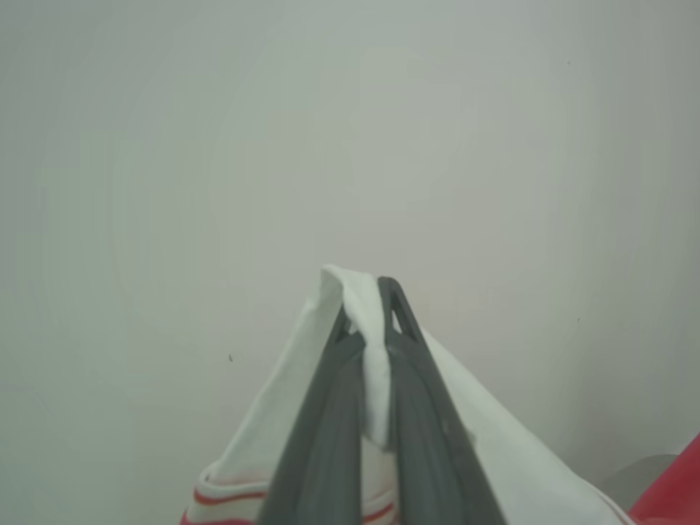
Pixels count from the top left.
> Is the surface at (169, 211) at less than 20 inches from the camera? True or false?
True.
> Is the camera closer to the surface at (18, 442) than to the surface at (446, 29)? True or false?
True.
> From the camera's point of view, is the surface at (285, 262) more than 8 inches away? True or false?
True.
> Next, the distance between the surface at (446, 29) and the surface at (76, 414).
Estimated: 23.4 inches.
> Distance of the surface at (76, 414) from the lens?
Maybe 13.2 inches.
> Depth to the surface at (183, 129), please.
14.0 inches or so.
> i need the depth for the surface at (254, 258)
The surface at (254, 258) sits about 15.5 inches away.
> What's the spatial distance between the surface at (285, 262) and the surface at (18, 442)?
Somewhere around 12.1 inches.
